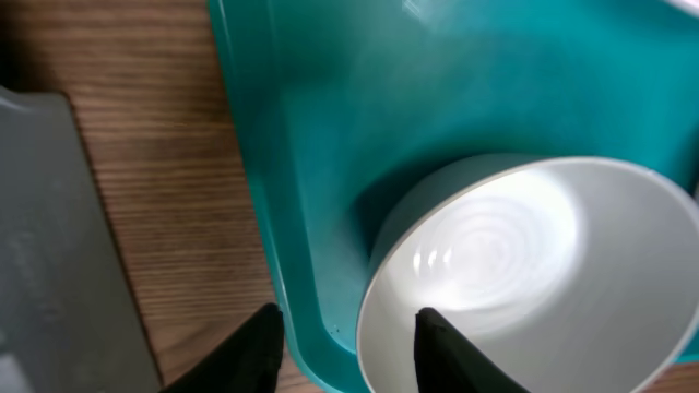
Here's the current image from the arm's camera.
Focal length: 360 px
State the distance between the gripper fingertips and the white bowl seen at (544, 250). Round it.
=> about 4 in
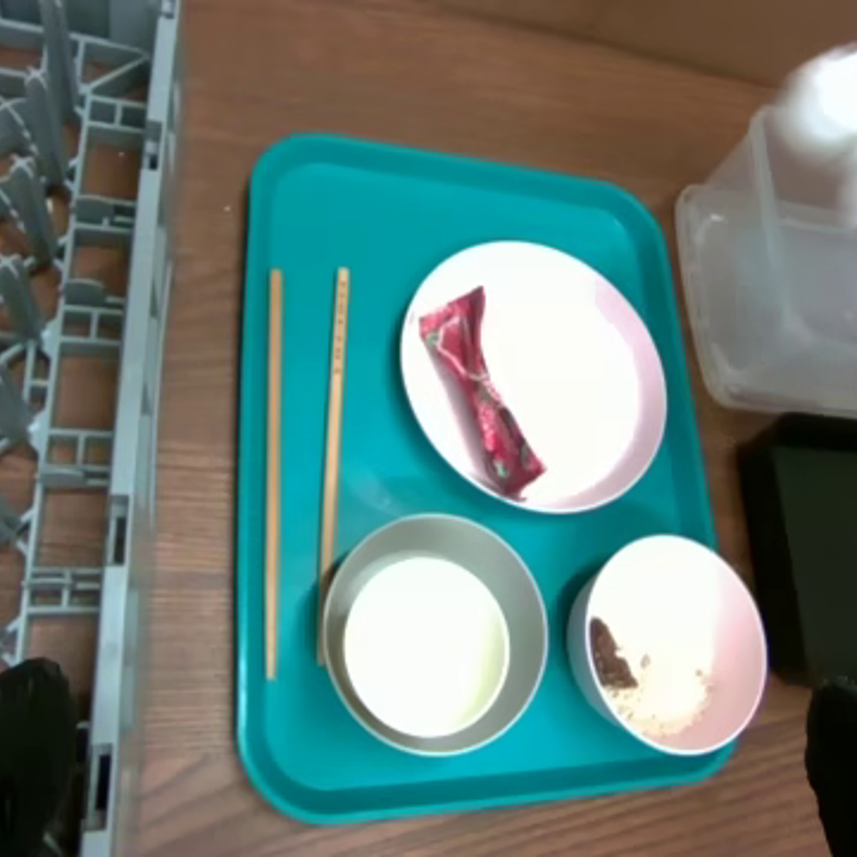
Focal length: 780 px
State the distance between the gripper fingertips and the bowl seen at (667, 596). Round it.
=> about 17 in
